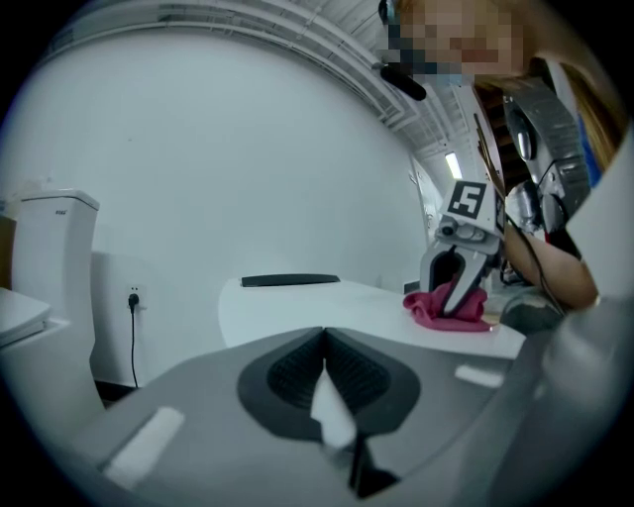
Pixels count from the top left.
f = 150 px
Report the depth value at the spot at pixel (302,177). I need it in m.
Approx. 0.768 m
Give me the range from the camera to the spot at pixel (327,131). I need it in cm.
Approx. 94.6 cm
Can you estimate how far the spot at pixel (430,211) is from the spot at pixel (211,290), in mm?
Approx. 2977 mm
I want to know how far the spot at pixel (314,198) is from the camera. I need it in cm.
Approx. 79.6 cm
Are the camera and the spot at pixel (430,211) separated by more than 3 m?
No
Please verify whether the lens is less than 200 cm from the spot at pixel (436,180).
No
